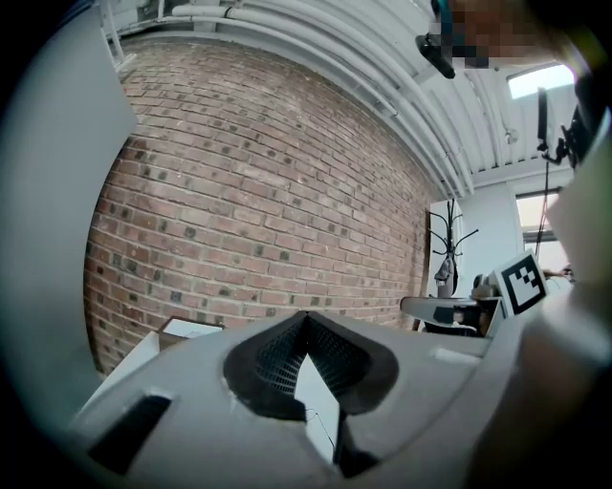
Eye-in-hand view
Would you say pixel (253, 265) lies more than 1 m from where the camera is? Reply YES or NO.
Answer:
NO
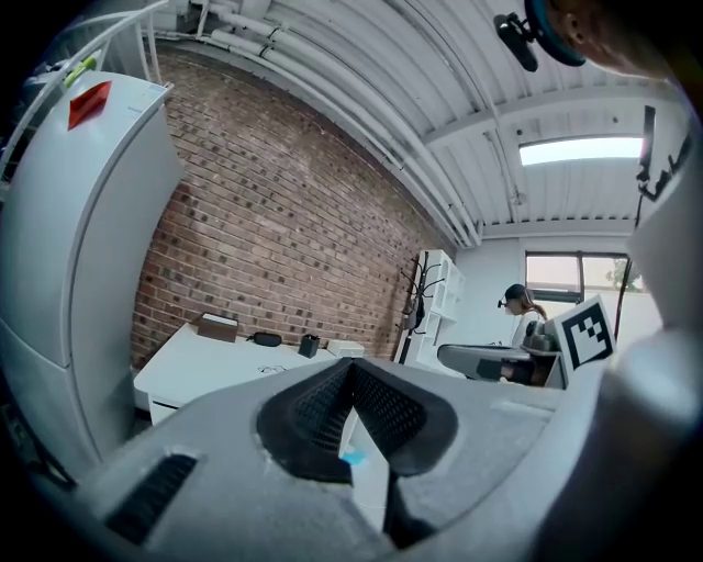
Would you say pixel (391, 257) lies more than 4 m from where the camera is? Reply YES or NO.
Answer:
NO
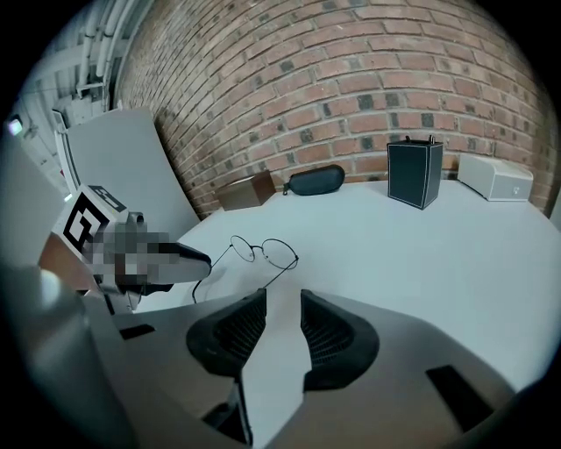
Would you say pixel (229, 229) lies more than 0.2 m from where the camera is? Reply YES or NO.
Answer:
YES
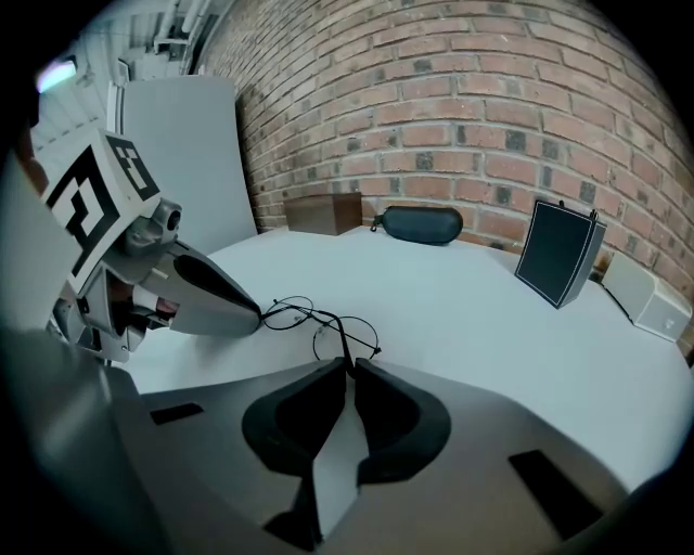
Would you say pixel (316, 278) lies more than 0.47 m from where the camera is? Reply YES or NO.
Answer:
NO
